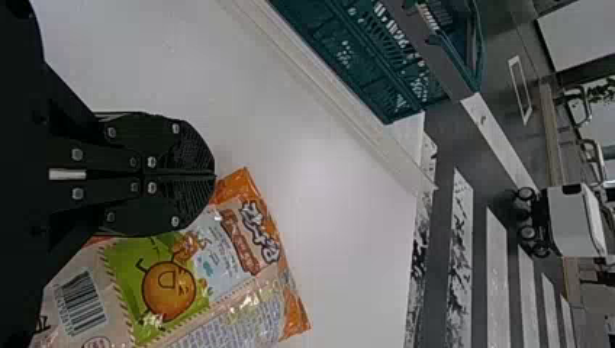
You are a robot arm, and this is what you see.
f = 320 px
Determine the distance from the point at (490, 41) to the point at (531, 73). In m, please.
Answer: 2.703 m
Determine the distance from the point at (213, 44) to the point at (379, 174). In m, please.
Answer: 0.315 m
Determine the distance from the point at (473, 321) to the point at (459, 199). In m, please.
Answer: 0.949 m
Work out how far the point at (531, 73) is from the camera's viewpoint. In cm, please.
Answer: 640.4 cm
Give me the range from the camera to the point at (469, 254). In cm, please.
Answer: 256.6 cm
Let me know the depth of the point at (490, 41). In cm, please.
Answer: 450.6 cm
